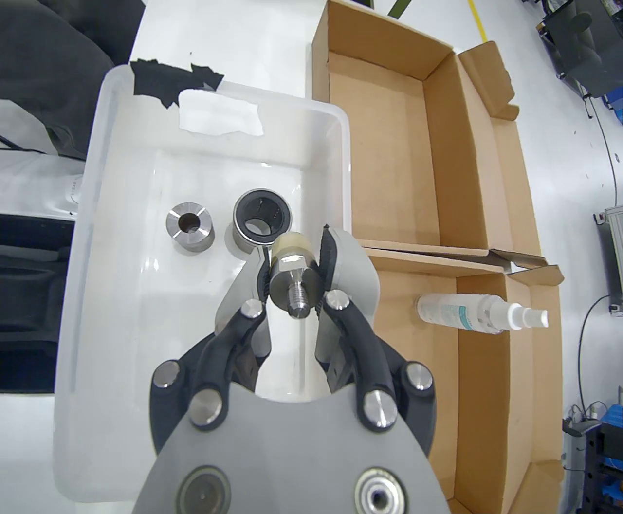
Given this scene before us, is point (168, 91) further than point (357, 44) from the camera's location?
No

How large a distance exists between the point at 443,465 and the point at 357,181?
1.324ft

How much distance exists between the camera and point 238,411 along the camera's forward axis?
0.057 meters

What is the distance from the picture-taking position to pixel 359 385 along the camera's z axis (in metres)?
0.063

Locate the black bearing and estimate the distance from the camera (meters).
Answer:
(261,218), 0.238 meters

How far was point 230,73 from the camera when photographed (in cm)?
29.4

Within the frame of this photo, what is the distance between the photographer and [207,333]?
0.240 meters

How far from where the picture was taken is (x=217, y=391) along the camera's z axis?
60 millimetres

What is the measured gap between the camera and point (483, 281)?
30.3cm

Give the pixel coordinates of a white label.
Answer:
(219, 113)

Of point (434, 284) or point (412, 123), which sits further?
point (412, 123)

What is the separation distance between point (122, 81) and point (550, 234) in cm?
222.8

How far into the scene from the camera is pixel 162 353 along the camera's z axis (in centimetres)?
22.6

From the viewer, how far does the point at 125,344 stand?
0.713 feet

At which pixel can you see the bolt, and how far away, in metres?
[289, 280], 0.107 metres

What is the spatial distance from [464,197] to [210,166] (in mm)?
333

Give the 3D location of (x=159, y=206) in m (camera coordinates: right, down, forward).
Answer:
(-0.155, -0.044, 0.245)

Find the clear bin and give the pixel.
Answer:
[343,146]

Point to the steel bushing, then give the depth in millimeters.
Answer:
(189, 227), 216 millimeters

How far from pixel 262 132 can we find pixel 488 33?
271.0 cm

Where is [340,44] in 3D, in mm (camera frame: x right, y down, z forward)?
(52, -300, 328)

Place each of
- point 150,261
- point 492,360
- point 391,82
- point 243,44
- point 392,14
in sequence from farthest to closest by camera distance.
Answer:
point 392,14, point 391,82, point 243,44, point 492,360, point 150,261
